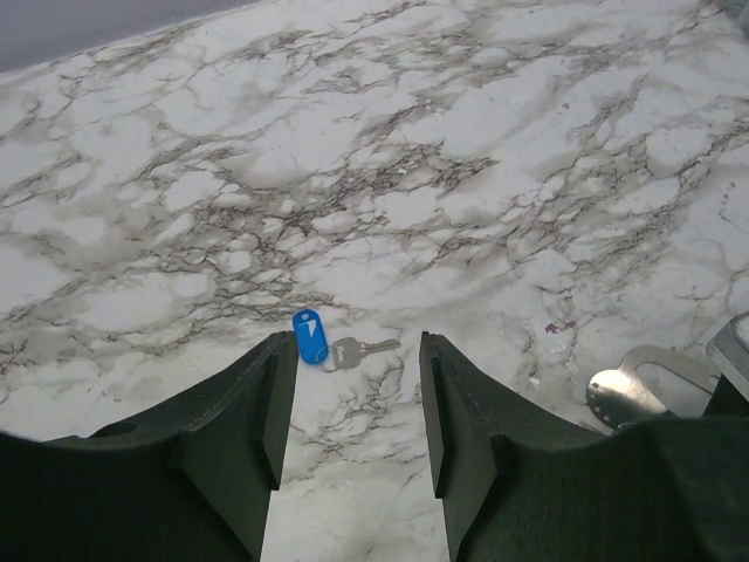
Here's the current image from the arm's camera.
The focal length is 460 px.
How far should you strafe to line up with the glossy blue key (cm)? Answer in JSON. Positive means right.
Answer: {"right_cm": -4.9}
Would the gripper still be short of the glossy blue key after advancing 6.3 cm in the direction it points? Answer in JSON.
Answer: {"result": true}
